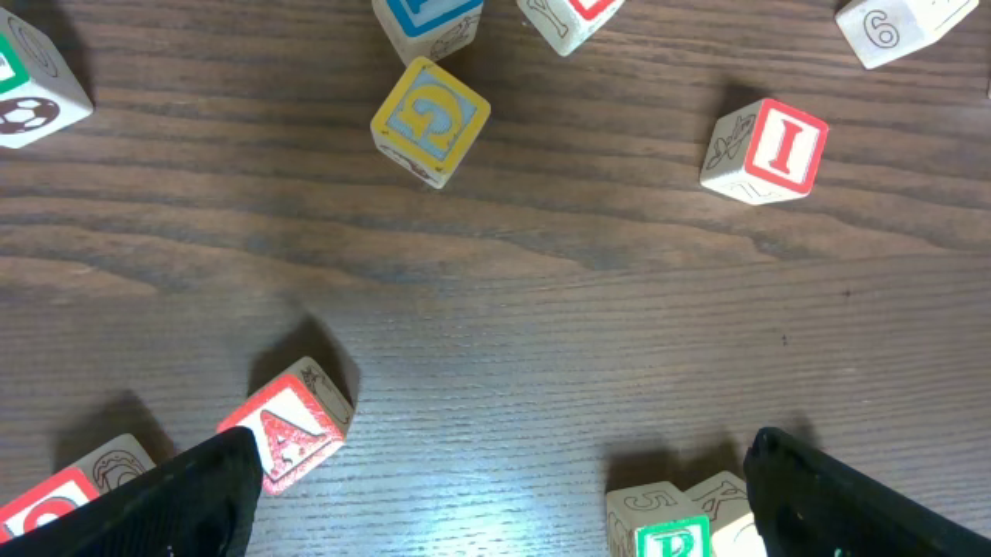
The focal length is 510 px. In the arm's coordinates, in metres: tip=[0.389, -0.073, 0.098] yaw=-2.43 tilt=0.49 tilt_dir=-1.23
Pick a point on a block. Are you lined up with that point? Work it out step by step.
Block: at (768, 138)
Spot straight below the gripper: (445, 363)
Offset right in the picture ≈ 0.117 m
Offset up in the picture ≈ 0.087 m
Picture right, in the arm's axes = (cos(yaw), sin(yaw)) = (cos(-2.43), sin(-2.43)) = (-0.757, -0.653)
Picture up, in the arm's axes = (-sin(yaw), cos(yaw)) = (0.653, -0.757)
Move = offset right × picture right + offset up × picture up = 0.117 × (-0.757, -0.653) + 0.087 × (0.653, -0.757) = (-0.032, -0.142) m
Goal = tip + move = (0.389, -0.073) + (-0.032, -0.142) = (0.357, -0.215) m
Length of the move = √((-0.032)² + (-0.142)²) = 0.146 m
Lined up (within 0.02 m)? 0.146 ≥ 0.02, so no
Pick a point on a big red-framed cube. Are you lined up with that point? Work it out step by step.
Big red-framed cube: at (67, 489)
Spot straight below the gripper: (445, 363)
Offset right in the picture ≈ -0.117 m
Offset up in the picture ≈ -0.031 m
Picture right, in the arm's axes = (cos(yaw), sin(yaw)) = (cos(-2.43), sin(-2.43)) = (-0.757, -0.653)
Picture up, in the arm's axes = (-sin(yaw), cos(yaw)) = (0.653, -0.757)
Move = offset right × picture right + offset up × picture up = -0.117 × (-0.757, -0.653) + (-0.031) × (0.653, -0.757) = (0.068, 0.100) m
Goal = tip + move = (0.389, -0.073) + (0.068, 0.100) = (0.457, 0.027) m
Length of the move = √(0.068² + 0.100²) = 0.121 m
Lined up (within 0.02 m)? 0.121 ≥ 0.02, so no
